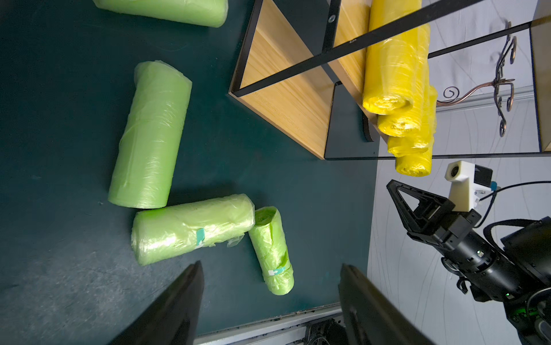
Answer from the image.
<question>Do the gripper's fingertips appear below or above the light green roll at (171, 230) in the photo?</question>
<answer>In the photo, the gripper's fingertips are below the light green roll at (171, 230).</answer>
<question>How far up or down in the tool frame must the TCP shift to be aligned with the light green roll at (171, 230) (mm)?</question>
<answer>For the arm to point straight at the light green roll at (171, 230), its up/down shift in the gripper frame is 57 mm down.</answer>
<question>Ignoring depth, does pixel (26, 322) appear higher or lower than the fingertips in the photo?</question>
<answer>Pixel (26, 322) is lower in the photo.</answer>
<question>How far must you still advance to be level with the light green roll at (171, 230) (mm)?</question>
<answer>Something like 89 mm.</answer>
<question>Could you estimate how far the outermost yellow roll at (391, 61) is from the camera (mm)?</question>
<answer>The camera is 199 mm from the outermost yellow roll at (391, 61).</answer>
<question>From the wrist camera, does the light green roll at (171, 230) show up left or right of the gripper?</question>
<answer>Confirmed: left.</answer>
